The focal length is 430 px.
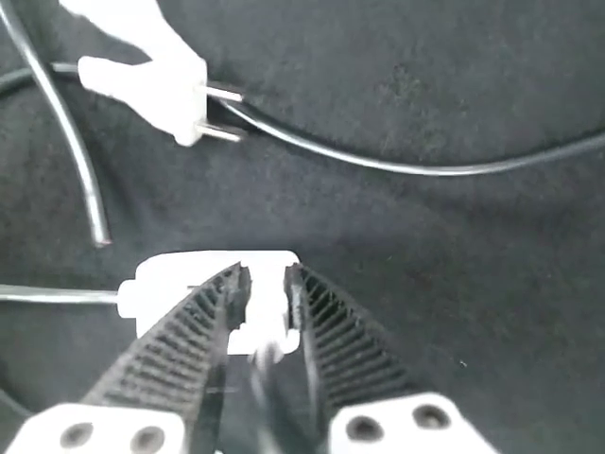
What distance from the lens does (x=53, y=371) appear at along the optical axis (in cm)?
15.3

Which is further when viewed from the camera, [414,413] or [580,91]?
[580,91]

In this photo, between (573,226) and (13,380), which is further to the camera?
(13,380)

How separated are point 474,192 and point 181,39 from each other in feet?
0.330

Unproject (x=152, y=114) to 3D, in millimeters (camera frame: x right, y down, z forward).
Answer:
(-43, -31, 127)

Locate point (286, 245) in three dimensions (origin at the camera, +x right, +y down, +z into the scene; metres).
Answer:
(-0.003, 0.008, 0.140)

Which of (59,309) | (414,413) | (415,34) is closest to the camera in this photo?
(414,413)

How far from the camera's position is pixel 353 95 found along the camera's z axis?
0.130 metres

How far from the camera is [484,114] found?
129mm

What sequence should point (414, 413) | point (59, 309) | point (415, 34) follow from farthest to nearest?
point (59, 309)
point (415, 34)
point (414, 413)

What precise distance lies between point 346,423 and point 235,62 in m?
0.103

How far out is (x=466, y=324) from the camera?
0.468 feet

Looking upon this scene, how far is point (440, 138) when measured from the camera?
13.1 cm

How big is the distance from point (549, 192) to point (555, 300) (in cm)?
3.6

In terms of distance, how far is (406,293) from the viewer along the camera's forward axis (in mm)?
142

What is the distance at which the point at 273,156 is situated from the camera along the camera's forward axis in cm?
13.5

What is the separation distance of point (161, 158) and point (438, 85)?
88mm

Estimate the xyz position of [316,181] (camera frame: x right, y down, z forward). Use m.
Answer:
(0.006, -0.013, 0.136)

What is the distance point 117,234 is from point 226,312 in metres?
0.058

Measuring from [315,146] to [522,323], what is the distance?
0.089m

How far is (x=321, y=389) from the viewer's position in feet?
0.279

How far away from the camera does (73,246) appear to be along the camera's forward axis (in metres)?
0.144
